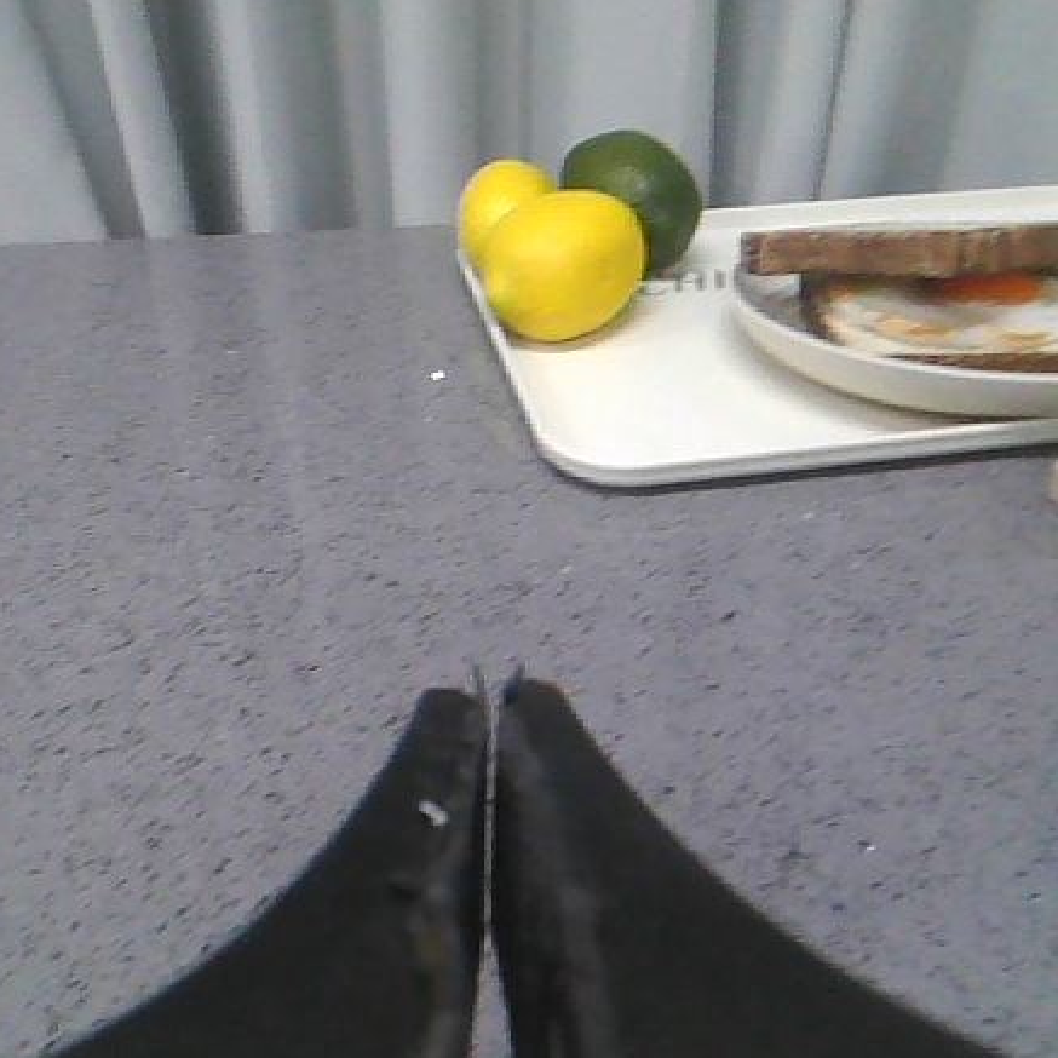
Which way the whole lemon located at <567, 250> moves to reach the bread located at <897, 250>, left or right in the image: right.
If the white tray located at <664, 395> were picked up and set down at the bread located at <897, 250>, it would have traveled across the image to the right.
